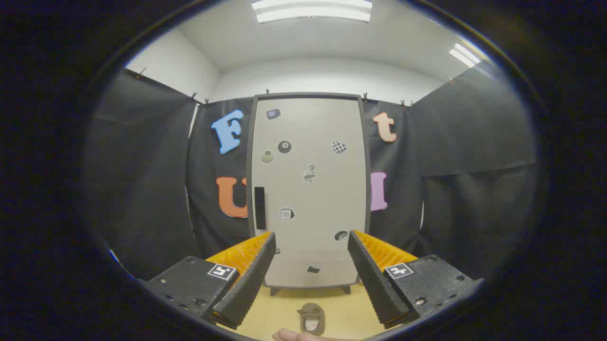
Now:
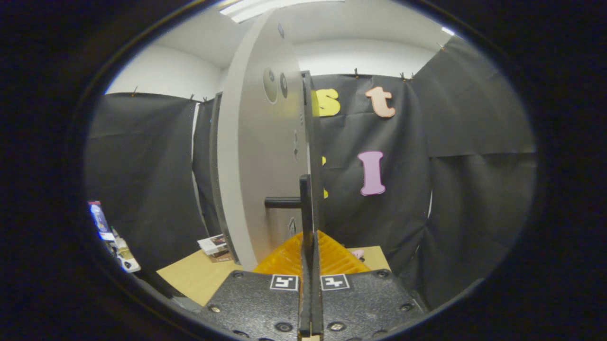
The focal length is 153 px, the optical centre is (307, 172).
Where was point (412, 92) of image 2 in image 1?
[409, 119]
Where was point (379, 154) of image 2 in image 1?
[383, 175]
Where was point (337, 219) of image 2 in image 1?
hidden
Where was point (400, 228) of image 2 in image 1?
[397, 236]
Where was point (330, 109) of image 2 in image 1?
hidden
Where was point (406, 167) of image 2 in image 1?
[403, 185]
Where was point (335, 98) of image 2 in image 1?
hidden
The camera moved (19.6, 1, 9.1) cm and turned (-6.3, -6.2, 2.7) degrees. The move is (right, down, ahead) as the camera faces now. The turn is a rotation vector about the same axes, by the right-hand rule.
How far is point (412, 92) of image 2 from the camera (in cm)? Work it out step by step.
Match in image 1: (409, 119)
Lens distortion: too large to triangulate
Depth ≈ 70.2 cm
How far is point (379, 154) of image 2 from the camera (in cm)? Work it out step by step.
Match in image 1: (383, 175)
Lens distortion: too large to triangulate
Depth ≈ 81.9 cm
